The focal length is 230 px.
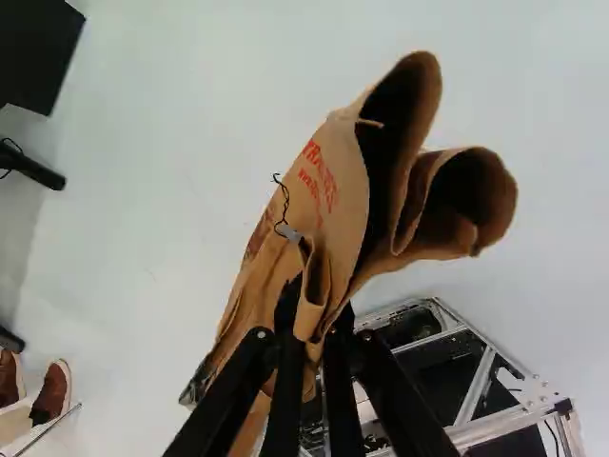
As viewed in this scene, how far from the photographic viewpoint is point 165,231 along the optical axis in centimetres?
93.8

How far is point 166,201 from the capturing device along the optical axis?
3.041 feet

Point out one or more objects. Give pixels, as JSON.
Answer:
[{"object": "bag", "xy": [333, 182]}]

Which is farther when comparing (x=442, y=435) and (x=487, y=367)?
(x=487, y=367)

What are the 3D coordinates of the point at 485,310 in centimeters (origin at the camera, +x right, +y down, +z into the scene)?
(62.8, 26.7, 81.3)

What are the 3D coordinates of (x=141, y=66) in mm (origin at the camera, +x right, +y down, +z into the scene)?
(-689, -689, 895)

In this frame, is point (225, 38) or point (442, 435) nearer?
point (442, 435)

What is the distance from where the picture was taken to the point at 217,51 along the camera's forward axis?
2.824 ft

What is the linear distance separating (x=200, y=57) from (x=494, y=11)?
1.08 m

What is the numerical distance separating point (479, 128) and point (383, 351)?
0.97 meters

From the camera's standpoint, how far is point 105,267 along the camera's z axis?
3.220ft

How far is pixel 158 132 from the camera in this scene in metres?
0.91

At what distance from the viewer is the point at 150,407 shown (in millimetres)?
1009

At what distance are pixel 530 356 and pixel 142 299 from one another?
155.0 cm

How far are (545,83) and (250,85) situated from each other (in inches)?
41.24

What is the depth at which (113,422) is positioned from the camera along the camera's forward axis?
104.1 cm

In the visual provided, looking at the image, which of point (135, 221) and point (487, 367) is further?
point (135, 221)

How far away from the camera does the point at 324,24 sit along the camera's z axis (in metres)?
0.81
